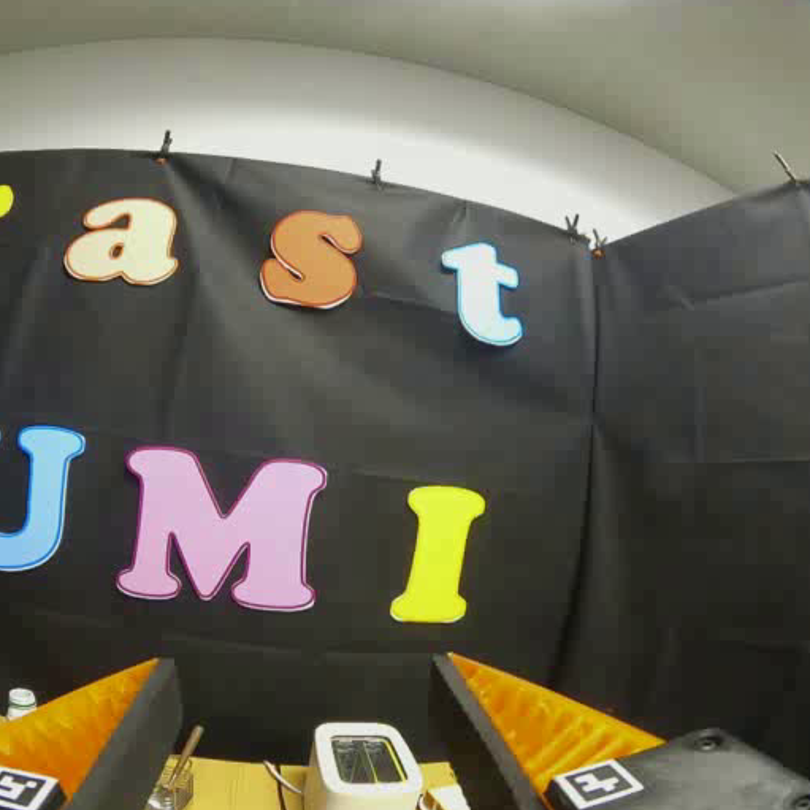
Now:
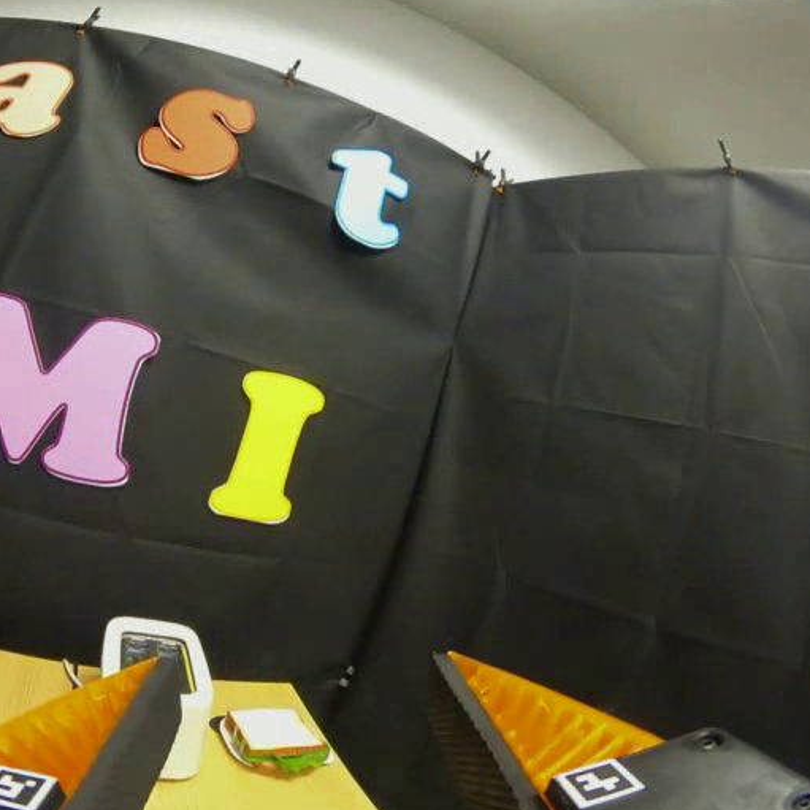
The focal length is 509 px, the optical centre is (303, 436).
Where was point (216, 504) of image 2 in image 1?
[397, 612]
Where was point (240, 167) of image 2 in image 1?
[361, 288]
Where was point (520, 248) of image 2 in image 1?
[632, 311]
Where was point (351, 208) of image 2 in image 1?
[472, 310]
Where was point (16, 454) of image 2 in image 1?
[207, 591]
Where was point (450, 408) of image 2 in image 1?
[602, 484]
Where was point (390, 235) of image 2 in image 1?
[514, 329]
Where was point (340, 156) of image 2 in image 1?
[448, 257]
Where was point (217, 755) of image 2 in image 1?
out of view
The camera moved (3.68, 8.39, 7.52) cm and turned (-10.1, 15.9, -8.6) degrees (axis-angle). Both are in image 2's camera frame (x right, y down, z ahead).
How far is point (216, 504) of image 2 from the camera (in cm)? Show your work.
Match in image 1: (397, 612)
Lens distortion: too large to triangulate
Depth by eye ~ 93.4 cm
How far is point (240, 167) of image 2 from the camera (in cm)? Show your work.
Match in image 1: (361, 288)
Lens distortion: too large to triangulate
Depth by eye ~ 91.8 cm
